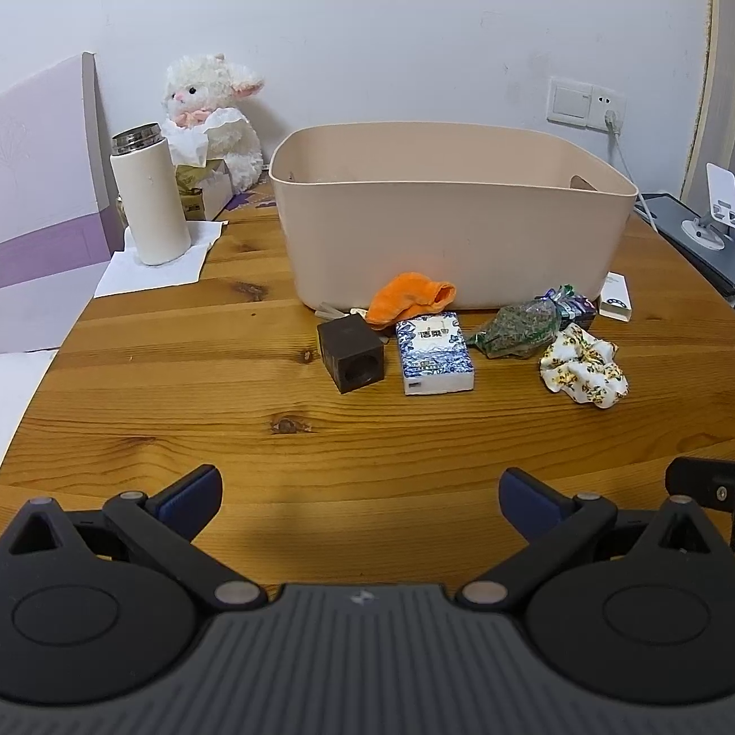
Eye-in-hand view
Operator: Compared with the plush lamb, is the beige plastic bin near [446, 221] farther from the camera or closer to it?
Robot: closer
Operator: Is the dark brown cube near [350, 354] found to the left or right of the plush lamb in this wrist-cam image?
Robot: right
Operator: In camera terms, the target is the orange cloth near [410, 297]: what left/right, up/down and forward/back move should the white thermos near [151, 195] make to get there?
Robot: right 9.9 inches, down 5.1 inches, back 3.2 inches
